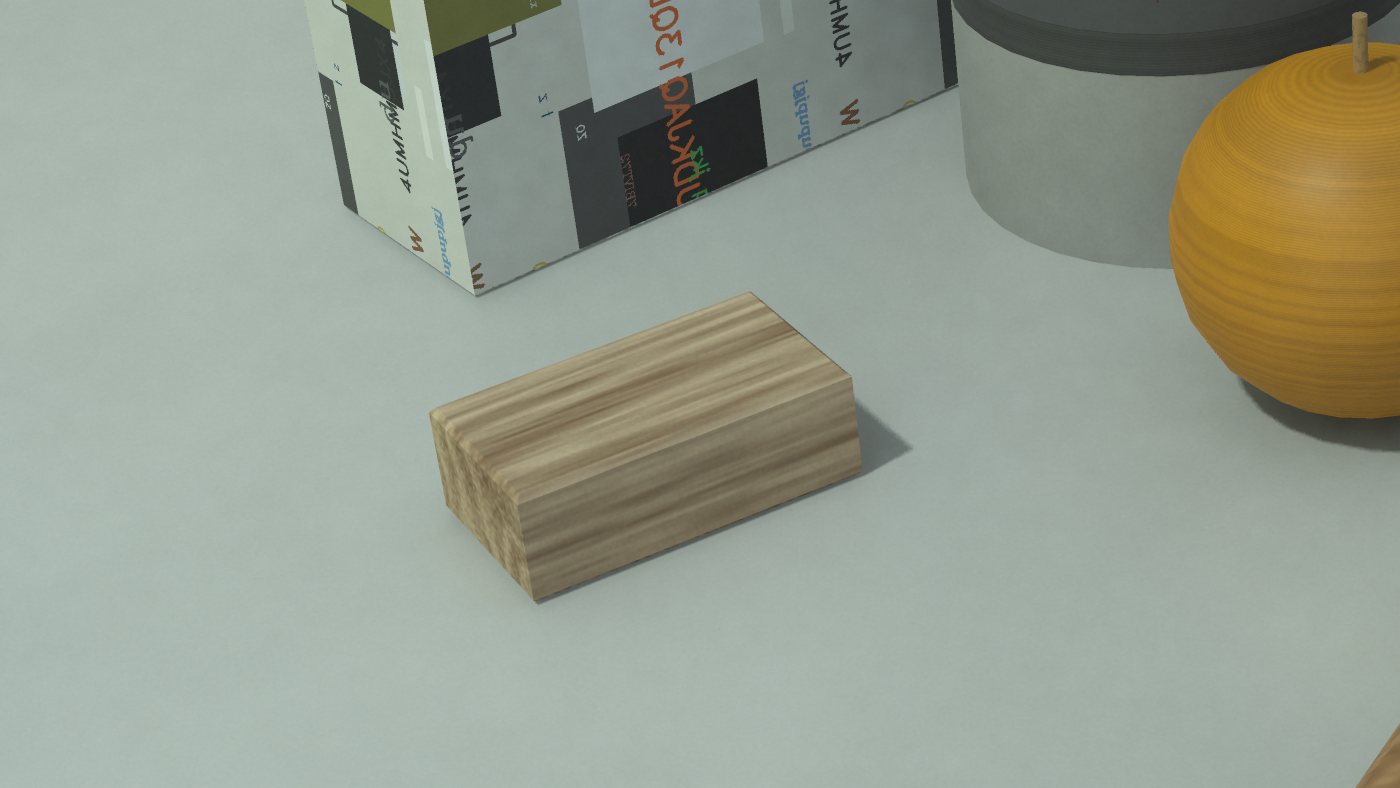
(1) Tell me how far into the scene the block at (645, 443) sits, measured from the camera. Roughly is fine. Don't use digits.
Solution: fifty-nine centimetres
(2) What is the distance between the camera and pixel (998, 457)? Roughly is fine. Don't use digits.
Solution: sixty-two centimetres
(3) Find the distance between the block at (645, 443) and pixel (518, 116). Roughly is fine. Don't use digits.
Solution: ten centimetres
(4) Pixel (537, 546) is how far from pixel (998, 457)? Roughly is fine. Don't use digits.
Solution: eight centimetres
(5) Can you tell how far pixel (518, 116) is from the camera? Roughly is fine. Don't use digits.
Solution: sixty-seven centimetres
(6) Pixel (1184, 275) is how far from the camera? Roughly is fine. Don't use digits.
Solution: sixty centimetres
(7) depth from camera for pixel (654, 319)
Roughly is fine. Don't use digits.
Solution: sixty-seven centimetres
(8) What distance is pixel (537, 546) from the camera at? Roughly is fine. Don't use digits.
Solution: fifty-nine centimetres
